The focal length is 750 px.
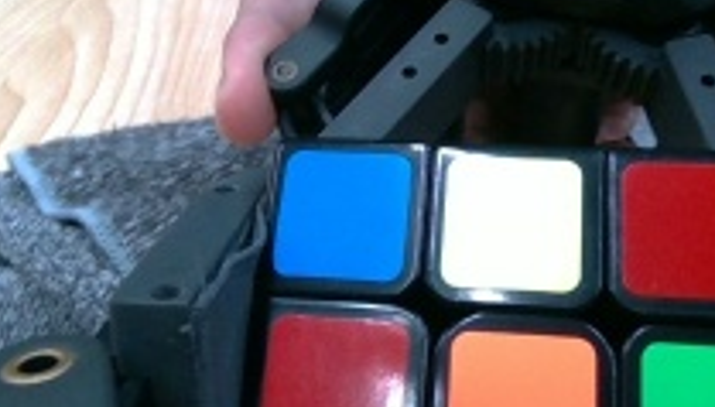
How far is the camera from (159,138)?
0.257 metres

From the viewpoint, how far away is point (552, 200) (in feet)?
0.278

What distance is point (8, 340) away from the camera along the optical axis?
8.22 inches

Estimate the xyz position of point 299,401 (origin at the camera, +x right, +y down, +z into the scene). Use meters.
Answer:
(-0.006, 0.022, 0.084)

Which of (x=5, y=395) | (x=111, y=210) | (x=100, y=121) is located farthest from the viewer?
(x=100, y=121)

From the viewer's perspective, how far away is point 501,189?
0.086 metres

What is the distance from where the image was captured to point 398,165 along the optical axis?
0.298ft

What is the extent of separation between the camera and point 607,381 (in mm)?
78

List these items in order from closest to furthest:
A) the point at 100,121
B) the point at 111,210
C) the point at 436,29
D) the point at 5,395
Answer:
the point at 5,395, the point at 436,29, the point at 111,210, the point at 100,121

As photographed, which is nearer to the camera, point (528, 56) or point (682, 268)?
point (682, 268)

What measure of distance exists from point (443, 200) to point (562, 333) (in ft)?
0.068

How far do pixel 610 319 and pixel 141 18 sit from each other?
346mm

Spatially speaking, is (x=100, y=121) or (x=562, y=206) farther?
(x=100, y=121)

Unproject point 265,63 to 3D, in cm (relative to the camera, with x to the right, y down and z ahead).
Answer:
(-1.7, -2.7, 14.7)

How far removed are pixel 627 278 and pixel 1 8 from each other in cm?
36.7

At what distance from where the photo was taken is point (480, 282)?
0.275 ft

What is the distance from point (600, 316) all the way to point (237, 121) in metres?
0.085

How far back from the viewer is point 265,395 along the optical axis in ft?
0.280

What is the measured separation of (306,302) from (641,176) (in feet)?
0.137

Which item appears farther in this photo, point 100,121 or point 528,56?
point 100,121

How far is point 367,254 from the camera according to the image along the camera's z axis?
0.088 metres

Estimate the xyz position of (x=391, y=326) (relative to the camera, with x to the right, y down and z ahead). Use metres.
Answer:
(0.004, 0.014, 0.085)

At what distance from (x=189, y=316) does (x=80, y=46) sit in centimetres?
31.7
